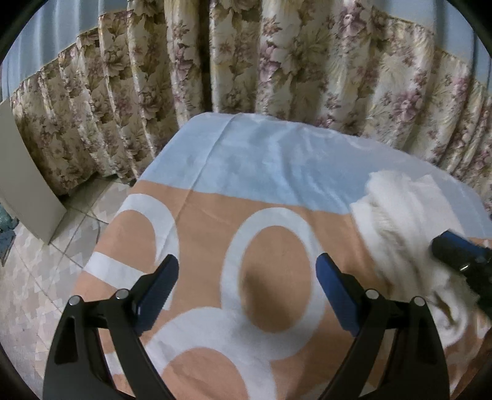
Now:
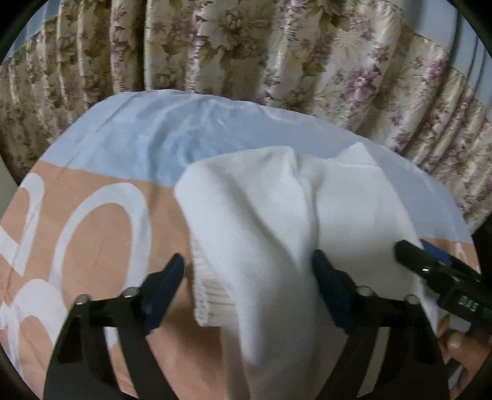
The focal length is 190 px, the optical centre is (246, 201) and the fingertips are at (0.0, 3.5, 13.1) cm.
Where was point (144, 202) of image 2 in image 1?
[306, 224]
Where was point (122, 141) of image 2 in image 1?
[249, 166]
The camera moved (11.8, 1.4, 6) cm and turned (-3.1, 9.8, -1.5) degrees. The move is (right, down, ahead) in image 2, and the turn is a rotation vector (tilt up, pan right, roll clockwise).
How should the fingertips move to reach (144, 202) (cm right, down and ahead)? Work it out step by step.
In image 1: (306, 224)
Lens distortion: too large to triangulate
Depth by eye ≈ 14.8 cm
Right of the camera ≈ -8.9 cm
Down from the camera ≈ 0.1 cm
Offset = (right, down, depth) - fingertips = (-8.9, 0.1, 14.8) - (0.0, 3.5, 13.1) = (-8.9, -3.4, 1.7) cm
Would closing now pinch that exact spot? no
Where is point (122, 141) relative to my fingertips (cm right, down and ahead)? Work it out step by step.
In image 1: (249, 166)
Lens distortion: too large to triangulate
Depth by eye ≈ 19.0 cm
Right of the camera ≈ -15.4 cm
Down from the camera ≈ -7.5 cm
Offset = (right, down, depth) - fingertips = (-15.4, -7.5, 19.0) - (0.0, 3.5, 13.1) = (-15.4, -11.0, 5.9) cm
Would closing now pinch that exact spot? no
